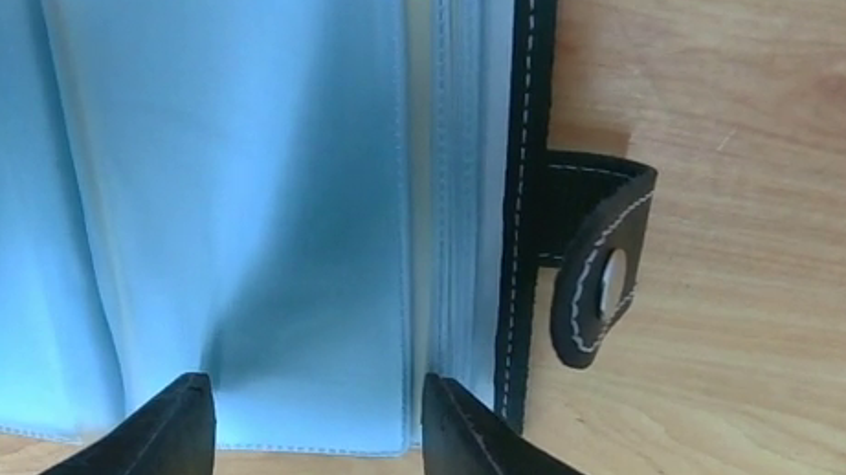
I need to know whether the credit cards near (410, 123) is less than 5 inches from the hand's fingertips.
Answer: Yes.
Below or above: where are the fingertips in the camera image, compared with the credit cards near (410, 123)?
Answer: Below.
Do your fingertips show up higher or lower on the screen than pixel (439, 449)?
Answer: Higher.
